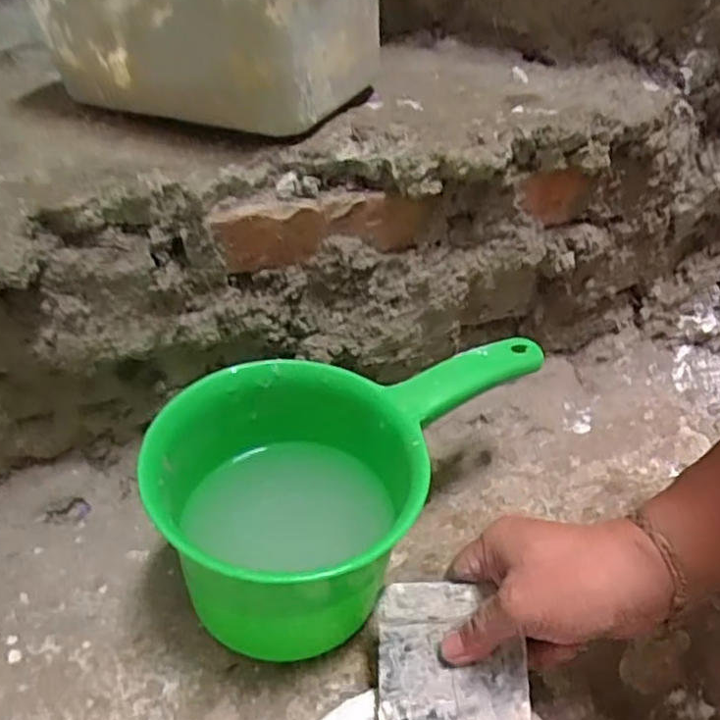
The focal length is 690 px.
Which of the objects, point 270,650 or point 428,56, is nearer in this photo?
point 270,650

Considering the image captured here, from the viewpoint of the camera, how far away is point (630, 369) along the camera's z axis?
577mm

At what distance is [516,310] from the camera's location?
1.703 feet

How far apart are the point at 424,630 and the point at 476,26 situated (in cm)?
43.7

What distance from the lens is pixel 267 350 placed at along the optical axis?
0.464m

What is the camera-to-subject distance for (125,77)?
0.426 meters

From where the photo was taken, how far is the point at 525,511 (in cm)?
48.4

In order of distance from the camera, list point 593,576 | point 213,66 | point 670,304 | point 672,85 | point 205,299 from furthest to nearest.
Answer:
point 670,304 > point 672,85 > point 205,299 > point 213,66 > point 593,576

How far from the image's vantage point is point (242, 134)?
424 mm

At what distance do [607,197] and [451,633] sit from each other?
31.6 cm

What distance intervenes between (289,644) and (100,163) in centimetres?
29.1

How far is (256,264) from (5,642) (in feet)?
0.861

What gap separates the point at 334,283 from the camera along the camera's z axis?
45.1 cm

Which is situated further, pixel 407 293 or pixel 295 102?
pixel 407 293

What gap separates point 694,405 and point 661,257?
0.127 metres

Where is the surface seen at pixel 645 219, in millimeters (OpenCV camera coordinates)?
(214, -105, 510)

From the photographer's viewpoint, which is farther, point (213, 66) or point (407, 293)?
point (407, 293)

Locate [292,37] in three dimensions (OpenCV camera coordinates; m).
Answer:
(-0.033, -0.165, 0.378)

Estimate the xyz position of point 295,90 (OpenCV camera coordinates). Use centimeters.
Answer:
(-3.3, -14.4, 39.3)

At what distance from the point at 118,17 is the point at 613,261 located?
0.363 m

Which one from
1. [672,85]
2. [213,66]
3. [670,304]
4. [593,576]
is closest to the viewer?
[593,576]

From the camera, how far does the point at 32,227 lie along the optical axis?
0.375 meters

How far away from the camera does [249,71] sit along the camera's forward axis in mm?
390
